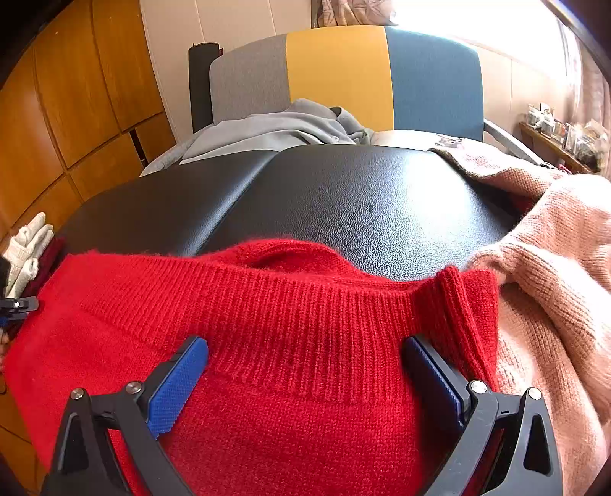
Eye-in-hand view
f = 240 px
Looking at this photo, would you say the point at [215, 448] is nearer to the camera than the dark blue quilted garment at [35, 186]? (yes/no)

No dark blue quilted garment in this image.

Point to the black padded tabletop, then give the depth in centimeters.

[343, 198], 24.3cm

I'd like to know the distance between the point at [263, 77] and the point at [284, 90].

11.4cm.

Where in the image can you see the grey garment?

[275, 129]

